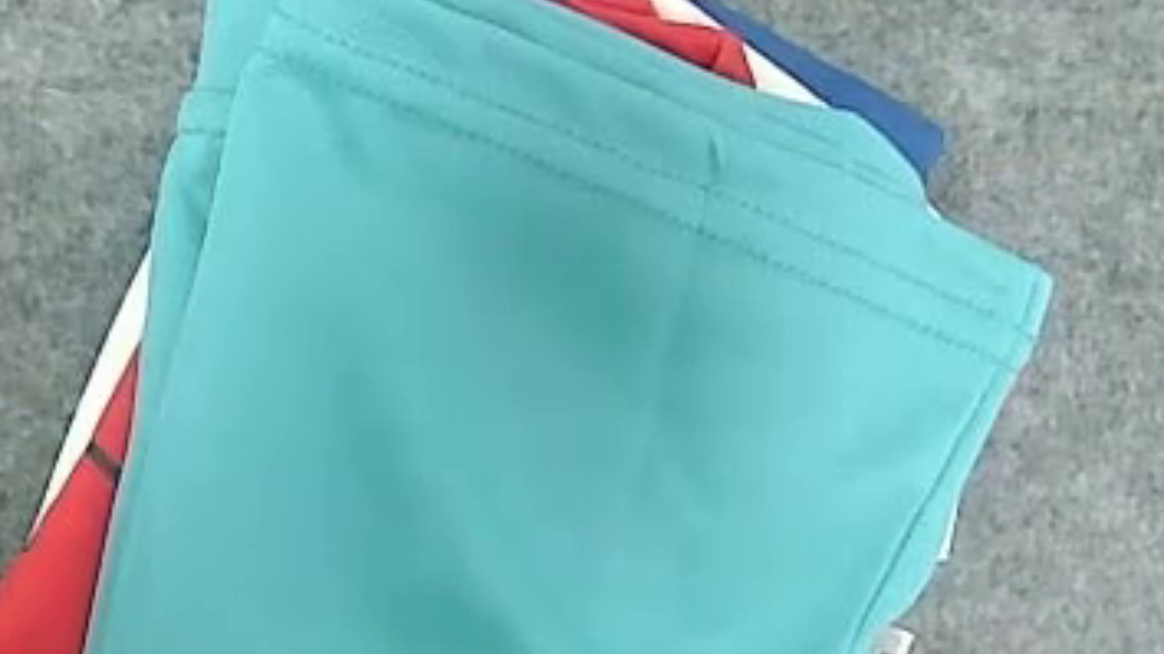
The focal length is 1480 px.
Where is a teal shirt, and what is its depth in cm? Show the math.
Location: (577, 442)
Edges: (142, 355), (914, 595)
Size in the image = √((914 − 142)² + (595 − 355)²) = 808 px
Actual size ≈ 14.4 cm
Depth = focal length × actual size ÷ size in the image = 1480 × 14.4 ÷ 808 = 26.4 cm
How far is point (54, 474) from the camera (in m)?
0.282
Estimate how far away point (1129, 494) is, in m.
0.369
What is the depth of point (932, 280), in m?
0.261
